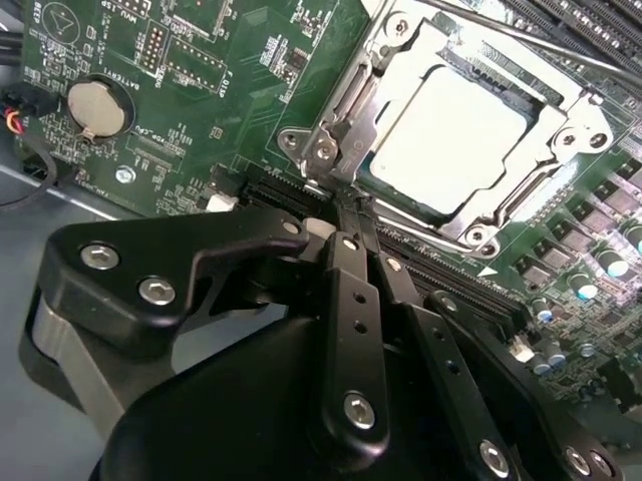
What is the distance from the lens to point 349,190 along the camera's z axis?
0.504 feet

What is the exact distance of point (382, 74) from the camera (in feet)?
0.420

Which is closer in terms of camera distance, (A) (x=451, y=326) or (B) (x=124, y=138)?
(A) (x=451, y=326)

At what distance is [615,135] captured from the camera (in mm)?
138

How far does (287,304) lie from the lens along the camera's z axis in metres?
0.113

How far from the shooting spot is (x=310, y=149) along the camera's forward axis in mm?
144

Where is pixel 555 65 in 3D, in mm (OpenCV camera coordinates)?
(76, -55, 126)

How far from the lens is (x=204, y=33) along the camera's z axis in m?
0.130

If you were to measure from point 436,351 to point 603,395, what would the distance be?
0.592 feet

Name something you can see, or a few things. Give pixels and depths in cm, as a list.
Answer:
- cpu cover (340,105): 13.3 cm
- green motherboard (202,120): 14.6 cm

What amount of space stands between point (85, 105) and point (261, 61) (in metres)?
0.065

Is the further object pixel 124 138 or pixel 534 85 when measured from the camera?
pixel 124 138

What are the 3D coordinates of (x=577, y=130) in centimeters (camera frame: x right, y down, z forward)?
(8.7, -3.6, 13.2)

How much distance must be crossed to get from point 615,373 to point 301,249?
0.610 ft

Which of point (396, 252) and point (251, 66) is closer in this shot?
point (251, 66)

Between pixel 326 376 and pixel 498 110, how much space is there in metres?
0.106

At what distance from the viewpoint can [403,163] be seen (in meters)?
0.141

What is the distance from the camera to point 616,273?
0.160 m
